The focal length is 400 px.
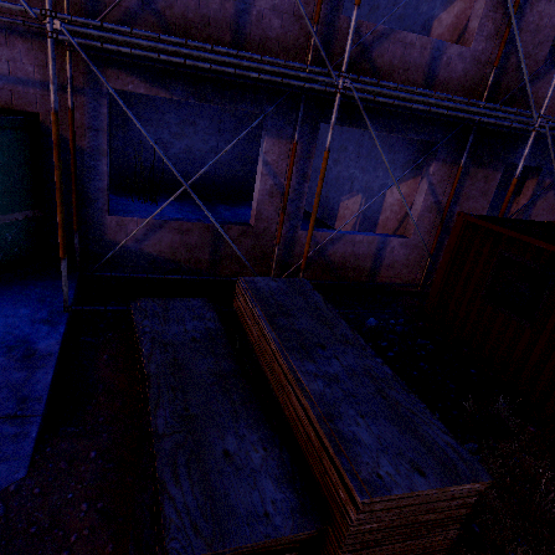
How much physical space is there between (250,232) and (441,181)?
4651 millimetres

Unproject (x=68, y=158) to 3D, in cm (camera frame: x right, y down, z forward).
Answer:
(-372, -210, 700)

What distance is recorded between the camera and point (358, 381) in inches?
170

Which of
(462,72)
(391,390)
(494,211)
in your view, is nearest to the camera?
(391,390)

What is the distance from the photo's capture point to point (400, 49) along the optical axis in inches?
320

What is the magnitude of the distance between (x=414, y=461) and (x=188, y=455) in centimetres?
199

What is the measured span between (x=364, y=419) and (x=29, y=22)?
7.22 m

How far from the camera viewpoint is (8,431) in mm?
4120

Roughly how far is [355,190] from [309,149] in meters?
5.27

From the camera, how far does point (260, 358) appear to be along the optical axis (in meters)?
5.35

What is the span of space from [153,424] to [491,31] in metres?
9.68

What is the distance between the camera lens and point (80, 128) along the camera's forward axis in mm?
6894

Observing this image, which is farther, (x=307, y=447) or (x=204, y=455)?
(x=307, y=447)

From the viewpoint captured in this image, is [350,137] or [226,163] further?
[226,163]

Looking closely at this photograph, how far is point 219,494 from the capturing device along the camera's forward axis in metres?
3.20

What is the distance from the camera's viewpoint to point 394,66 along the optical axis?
8.22m

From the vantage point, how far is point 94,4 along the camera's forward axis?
635cm

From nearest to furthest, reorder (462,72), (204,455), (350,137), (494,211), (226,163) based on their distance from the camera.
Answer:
1. (204,455)
2. (462,72)
3. (350,137)
4. (226,163)
5. (494,211)

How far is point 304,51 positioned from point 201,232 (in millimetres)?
3878

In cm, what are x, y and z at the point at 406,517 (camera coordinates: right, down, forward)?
(105, 197, 320)

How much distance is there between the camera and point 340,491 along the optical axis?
3.20 m

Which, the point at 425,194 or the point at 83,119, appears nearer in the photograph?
the point at 83,119

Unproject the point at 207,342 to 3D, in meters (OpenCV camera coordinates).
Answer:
(-0.97, 0.91, 5.42)
